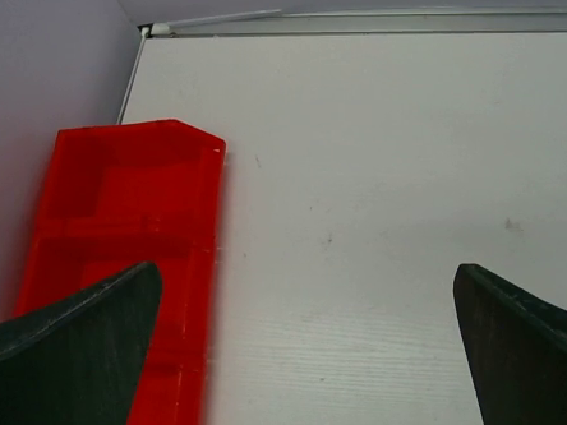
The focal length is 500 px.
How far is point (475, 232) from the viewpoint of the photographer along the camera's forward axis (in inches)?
20.15

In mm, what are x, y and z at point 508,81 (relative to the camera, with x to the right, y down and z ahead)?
(269, -157, 573)

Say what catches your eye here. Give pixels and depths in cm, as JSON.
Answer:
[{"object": "red plastic compartment tray", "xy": [114, 232], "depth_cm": 50.9}]

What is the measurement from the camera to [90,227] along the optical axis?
1.701 ft

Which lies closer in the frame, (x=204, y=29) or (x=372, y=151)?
(x=372, y=151)

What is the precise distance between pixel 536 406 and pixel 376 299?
0.427 metres

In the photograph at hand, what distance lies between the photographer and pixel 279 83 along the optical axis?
64.2cm

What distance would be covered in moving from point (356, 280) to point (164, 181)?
0.836 feet

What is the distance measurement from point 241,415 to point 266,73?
41.2 cm

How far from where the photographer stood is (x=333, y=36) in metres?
0.653

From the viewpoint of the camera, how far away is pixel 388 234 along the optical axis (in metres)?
0.532

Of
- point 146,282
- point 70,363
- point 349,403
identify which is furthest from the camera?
point 349,403

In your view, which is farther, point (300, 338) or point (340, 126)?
point (340, 126)

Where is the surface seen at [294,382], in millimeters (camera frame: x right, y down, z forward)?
(11, 168, 493)

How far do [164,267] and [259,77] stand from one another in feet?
0.908

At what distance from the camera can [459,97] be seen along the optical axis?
1.897 ft

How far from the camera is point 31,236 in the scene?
0.560 m

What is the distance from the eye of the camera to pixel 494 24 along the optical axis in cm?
60.9
